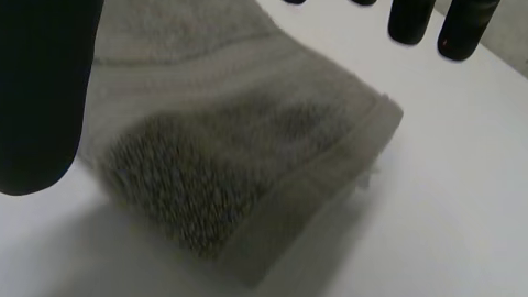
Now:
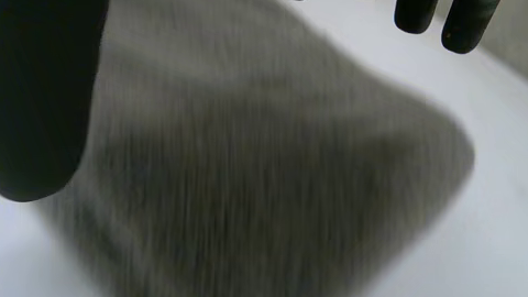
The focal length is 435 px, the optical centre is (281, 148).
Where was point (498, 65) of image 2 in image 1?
out of view
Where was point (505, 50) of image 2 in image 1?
out of view
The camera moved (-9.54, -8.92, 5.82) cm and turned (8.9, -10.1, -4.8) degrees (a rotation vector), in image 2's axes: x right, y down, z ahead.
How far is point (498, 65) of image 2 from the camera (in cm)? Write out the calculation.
In image 1: out of view, so can't triangulate
Depth by eye ~ 61.1 cm
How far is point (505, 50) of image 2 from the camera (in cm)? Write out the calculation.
In image 1: out of view, so can't triangulate
Depth by eye ~ 62.1 cm
